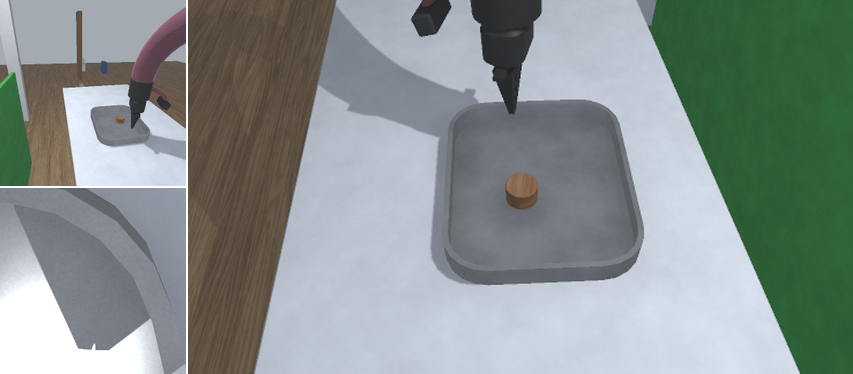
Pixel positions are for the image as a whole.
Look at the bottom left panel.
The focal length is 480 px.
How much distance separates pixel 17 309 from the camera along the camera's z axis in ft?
0.512

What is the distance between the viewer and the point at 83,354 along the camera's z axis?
0.160 meters

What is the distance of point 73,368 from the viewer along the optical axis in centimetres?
16.2

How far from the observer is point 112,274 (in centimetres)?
15.2

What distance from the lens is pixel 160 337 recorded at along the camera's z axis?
0.428 feet

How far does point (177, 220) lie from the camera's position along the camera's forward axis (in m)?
0.150

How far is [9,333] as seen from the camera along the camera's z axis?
0.521 ft

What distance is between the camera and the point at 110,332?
15.7cm
